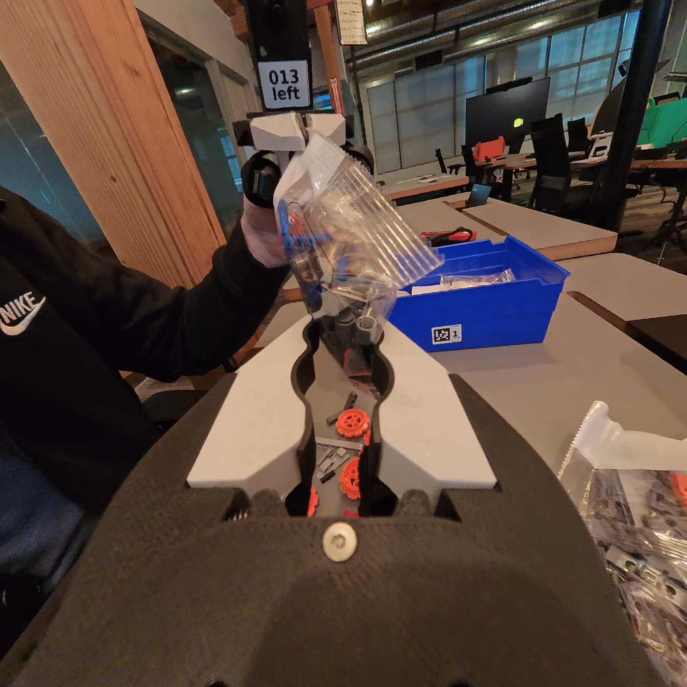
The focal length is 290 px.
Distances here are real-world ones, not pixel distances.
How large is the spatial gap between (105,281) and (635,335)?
0.704 m

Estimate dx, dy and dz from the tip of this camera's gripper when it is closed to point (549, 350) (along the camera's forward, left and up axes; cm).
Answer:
(23.6, -27.7, -2.4)

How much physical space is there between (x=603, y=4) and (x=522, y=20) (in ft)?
4.281

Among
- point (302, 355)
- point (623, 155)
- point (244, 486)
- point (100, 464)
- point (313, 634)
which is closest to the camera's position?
point (313, 634)

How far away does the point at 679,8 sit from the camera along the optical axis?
4.224 meters

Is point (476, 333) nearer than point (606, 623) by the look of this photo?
No

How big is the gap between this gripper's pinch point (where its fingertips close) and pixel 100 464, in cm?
33.1

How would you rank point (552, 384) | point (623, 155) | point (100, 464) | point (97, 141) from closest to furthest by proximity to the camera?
point (100, 464) < point (552, 384) < point (97, 141) < point (623, 155)

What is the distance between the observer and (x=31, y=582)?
242 mm

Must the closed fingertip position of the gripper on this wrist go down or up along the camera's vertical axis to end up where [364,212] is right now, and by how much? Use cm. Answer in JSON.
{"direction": "up", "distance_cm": 3.5}

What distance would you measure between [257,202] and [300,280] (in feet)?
0.521

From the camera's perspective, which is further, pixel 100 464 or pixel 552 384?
pixel 552 384

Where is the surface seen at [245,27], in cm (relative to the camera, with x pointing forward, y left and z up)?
(384.3, 130.0, 421.0)

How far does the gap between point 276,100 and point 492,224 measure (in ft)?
2.739

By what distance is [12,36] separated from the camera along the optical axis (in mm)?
450

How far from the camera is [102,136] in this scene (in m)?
0.509

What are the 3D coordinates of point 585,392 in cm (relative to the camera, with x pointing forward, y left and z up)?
(31.7, -26.6, -5.4)

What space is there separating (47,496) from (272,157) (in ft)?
1.161

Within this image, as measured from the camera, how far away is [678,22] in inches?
169.76

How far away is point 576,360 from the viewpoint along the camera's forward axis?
36.3 centimetres

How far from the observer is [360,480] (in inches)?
10.68

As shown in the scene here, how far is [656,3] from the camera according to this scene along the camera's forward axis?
23.02 inches

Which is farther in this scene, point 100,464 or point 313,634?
point 100,464

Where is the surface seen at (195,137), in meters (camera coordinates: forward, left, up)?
(3.629, 1.858, 2.597)

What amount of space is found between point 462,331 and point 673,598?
29.6 centimetres

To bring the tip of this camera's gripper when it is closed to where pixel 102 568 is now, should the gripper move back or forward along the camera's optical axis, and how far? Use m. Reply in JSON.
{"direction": "back", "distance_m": 0.103}

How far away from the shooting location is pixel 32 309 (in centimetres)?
28.7
